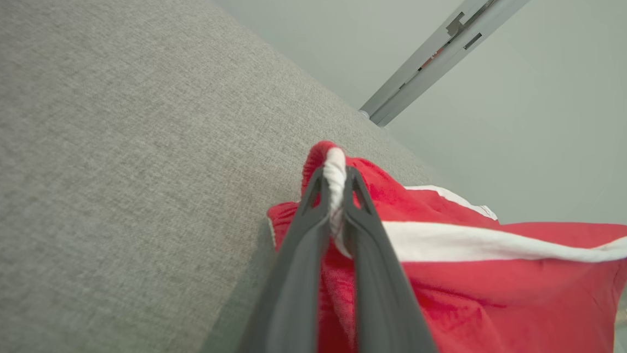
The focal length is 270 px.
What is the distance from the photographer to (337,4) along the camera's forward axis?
17.53 inches

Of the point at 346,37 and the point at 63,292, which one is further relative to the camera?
the point at 346,37

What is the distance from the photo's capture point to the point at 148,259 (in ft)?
0.316

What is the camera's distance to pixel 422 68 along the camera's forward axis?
50.4 cm

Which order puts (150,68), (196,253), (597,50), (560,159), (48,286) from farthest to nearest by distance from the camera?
(560,159)
(597,50)
(150,68)
(196,253)
(48,286)

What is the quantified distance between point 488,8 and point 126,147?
1.819 feet

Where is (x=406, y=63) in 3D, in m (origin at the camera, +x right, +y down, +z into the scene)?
(0.180, -0.219, 0.498)

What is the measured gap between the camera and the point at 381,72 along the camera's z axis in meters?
0.517

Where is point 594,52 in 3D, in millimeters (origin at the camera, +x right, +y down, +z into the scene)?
(503, -220, 418)

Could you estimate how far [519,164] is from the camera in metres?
0.603

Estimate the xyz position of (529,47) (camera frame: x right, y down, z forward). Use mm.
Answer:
(387, -231, 436)

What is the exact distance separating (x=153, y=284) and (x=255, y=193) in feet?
0.187

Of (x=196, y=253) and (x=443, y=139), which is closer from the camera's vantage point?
(x=196, y=253)

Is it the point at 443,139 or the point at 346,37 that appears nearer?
the point at 346,37

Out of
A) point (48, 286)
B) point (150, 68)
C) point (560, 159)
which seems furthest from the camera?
point (560, 159)

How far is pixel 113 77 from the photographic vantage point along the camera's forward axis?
12.6 cm

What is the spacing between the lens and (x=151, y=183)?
0.110m

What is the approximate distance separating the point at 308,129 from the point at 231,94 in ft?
0.189

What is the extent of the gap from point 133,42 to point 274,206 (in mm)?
120

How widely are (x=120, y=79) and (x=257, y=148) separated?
7.3 centimetres

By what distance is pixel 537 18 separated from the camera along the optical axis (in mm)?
405

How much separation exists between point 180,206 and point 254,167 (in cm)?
4.3

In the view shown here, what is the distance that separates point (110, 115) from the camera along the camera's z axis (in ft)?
0.379
